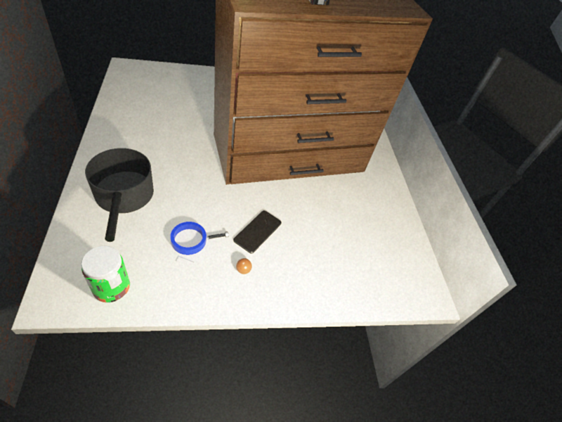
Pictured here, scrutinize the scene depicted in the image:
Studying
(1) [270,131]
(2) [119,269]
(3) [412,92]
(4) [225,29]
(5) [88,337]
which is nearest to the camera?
(2) [119,269]

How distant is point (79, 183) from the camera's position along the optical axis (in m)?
1.11

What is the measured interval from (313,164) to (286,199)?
0.14 meters

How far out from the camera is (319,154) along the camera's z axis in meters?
1.18

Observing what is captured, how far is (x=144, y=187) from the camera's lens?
3.436 ft

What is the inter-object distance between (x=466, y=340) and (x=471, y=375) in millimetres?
152

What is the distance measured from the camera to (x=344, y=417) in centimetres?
140.4

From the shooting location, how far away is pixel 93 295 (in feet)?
2.94

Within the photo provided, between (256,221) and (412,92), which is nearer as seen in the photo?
(256,221)

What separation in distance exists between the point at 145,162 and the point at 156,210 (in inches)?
5.75

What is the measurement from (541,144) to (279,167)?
3.923 ft

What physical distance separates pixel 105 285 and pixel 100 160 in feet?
1.37

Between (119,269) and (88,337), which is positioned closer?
(119,269)

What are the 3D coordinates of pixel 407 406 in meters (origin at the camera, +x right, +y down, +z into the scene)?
(0.486, 0.751, 1.462)

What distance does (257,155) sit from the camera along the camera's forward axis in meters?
1.12

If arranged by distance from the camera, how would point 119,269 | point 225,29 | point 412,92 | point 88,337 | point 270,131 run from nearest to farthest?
point 119,269 < point 225,29 < point 270,131 < point 412,92 < point 88,337

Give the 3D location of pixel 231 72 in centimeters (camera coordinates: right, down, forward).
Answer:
(-11.8, -32.8, 90.3)

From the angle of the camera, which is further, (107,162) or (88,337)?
(88,337)

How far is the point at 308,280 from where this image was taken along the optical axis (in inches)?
40.17

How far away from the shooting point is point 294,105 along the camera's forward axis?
100.9 cm

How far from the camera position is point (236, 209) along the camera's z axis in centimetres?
114.0

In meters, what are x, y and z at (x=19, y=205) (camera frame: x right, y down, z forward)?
(-0.871, -0.018, 1.264)

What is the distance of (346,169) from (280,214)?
297mm
